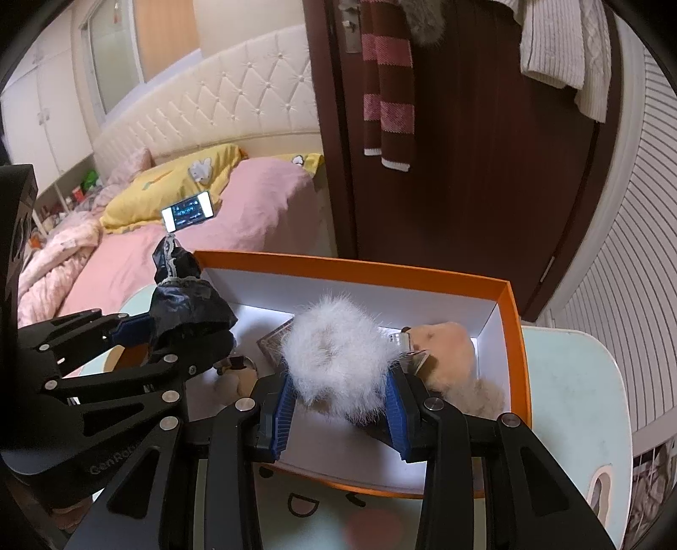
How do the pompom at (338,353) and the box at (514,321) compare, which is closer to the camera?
pompom
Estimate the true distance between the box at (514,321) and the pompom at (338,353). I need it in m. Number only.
0.104
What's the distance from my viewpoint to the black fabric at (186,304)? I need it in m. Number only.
0.119
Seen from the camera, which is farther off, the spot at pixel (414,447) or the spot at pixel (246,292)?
spot at pixel (246,292)
